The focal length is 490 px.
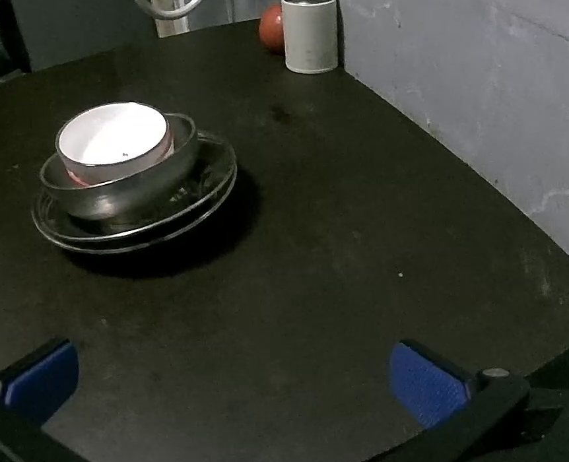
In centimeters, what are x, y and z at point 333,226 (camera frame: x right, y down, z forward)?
(3.6, -0.4, 36.4)

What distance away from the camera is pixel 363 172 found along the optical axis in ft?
1.358

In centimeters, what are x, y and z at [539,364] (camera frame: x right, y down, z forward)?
(15.4, 8.0, 25.8)

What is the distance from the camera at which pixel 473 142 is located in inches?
16.09

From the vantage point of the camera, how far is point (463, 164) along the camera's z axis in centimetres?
41.3

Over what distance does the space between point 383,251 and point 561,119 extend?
0.163 meters

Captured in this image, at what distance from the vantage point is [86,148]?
0.333m

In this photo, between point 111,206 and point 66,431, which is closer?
point 66,431

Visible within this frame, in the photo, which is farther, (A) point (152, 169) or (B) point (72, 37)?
(B) point (72, 37)

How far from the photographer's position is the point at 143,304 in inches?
12.24

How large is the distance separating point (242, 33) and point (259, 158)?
0.360m

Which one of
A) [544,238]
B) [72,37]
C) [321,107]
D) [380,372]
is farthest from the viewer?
[72,37]

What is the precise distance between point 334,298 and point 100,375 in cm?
15.2

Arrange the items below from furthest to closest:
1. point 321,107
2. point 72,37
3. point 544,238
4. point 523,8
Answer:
point 72,37 → point 321,107 → point 544,238 → point 523,8

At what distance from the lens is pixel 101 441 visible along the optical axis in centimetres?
23.4

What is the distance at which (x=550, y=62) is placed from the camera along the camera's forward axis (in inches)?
11.56

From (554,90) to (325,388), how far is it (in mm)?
254

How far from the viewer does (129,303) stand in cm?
31.1

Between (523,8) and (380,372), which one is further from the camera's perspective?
(523,8)

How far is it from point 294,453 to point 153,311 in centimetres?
13.3

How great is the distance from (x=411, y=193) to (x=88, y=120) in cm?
26.4

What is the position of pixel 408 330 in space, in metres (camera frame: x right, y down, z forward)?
(0.075, 0.060, 0.286)

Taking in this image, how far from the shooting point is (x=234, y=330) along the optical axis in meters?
0.293
